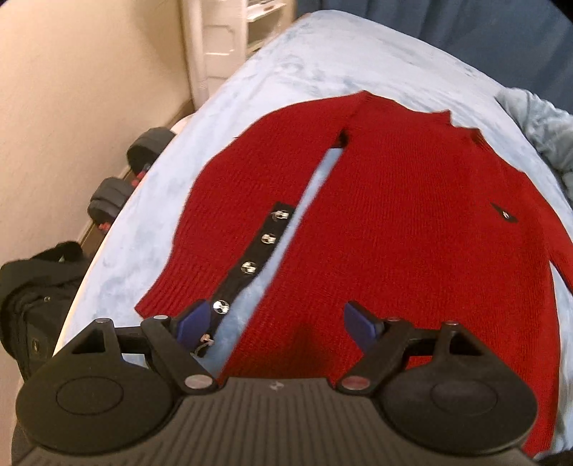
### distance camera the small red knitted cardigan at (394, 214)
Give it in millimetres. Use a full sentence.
The z-distance from the camera to the small red knitted cardigan at (394, 214) is 293 millimetres.

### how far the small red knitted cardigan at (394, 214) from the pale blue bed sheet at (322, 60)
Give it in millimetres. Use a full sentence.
The distance from the small red knitted cardigan at (394, 214) to the pale blue bed sheet at (322, 60) is 455 millimetres.

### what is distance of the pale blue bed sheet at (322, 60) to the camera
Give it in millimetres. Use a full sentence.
From the lens, the pale blue bed sheet at (322, 60) is about 520 millimetres away.

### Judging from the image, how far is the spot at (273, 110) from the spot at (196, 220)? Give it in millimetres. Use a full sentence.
The direct distance between the spot at (273, 110) and the spot at (196, 220) works out to 232 millimetres.

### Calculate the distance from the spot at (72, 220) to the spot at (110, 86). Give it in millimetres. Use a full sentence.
Measured point to point, the spot at (72, 220) and the spot at (110, 86) are 413 millimetres apart.

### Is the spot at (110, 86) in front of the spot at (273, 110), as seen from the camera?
nope

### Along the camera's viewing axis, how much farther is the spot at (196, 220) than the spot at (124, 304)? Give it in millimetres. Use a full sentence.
Depth-wise, the spot at (196, 220) exceeds the spot at (124, 304) by 49 millimetres.

